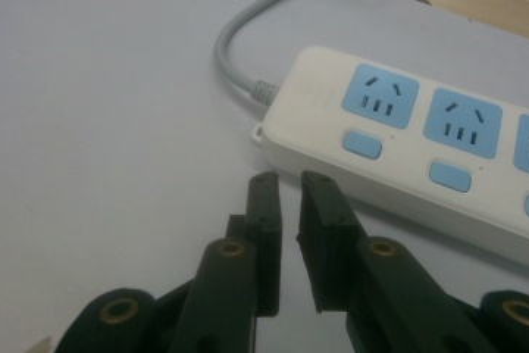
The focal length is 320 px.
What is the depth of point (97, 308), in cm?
5.7
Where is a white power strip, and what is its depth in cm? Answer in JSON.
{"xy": [420, 138], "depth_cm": 15.4}
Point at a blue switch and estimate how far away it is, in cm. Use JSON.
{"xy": [360, 144], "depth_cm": 15.4}
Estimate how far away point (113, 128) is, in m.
0.20
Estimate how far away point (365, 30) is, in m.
0.23
